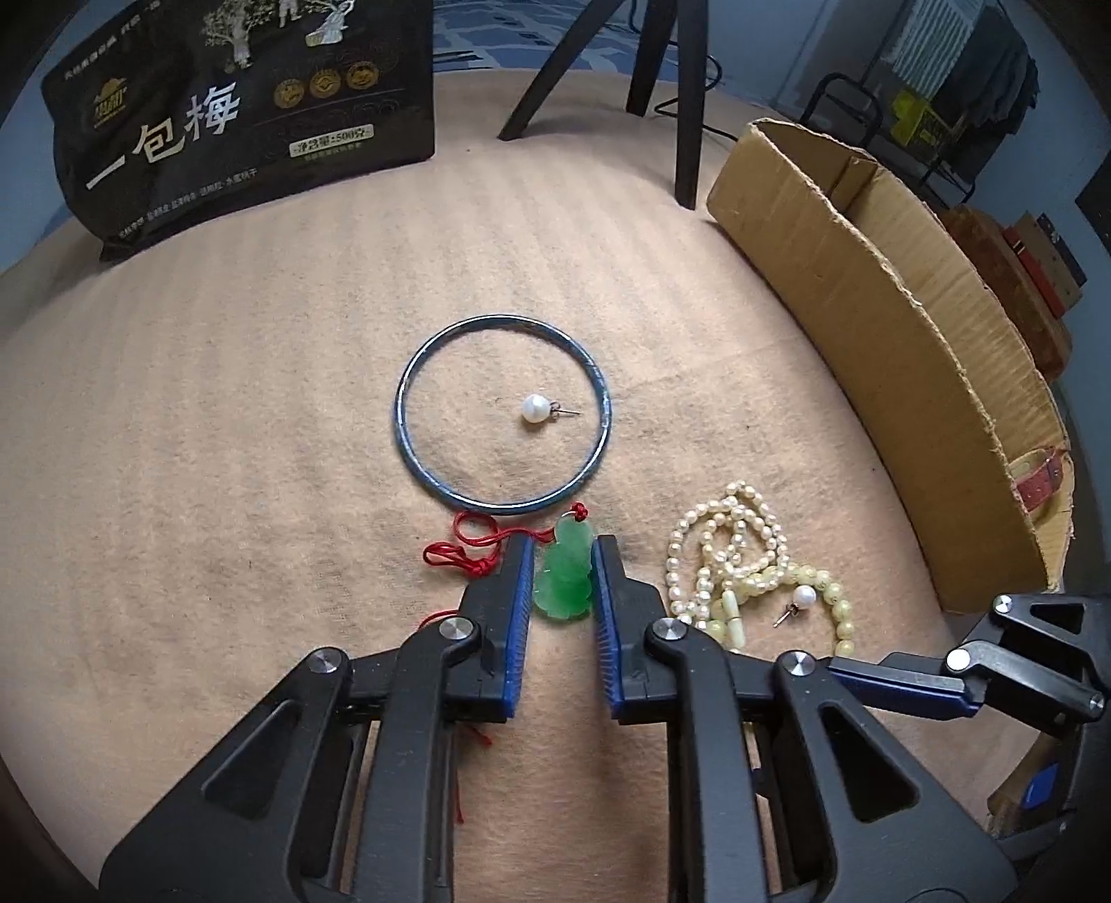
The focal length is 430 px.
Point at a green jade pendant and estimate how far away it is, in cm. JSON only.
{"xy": [561, 590], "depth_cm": 11.5}
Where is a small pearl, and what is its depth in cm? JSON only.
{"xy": [534, 409], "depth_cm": 13.2}
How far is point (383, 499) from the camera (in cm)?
11.7
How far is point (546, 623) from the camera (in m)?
0.11
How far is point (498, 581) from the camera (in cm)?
9.6
